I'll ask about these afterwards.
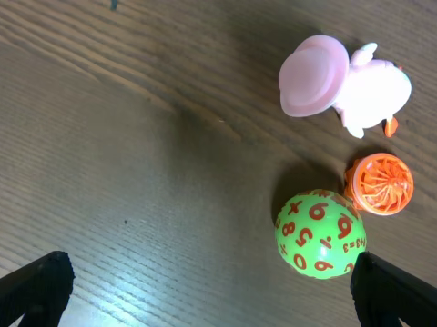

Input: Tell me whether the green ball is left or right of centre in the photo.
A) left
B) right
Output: B)
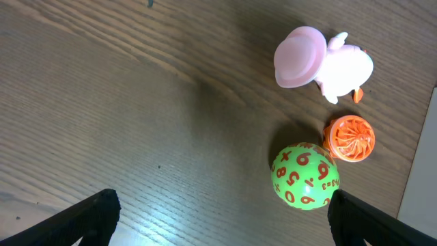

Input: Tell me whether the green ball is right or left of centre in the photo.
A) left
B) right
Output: B)
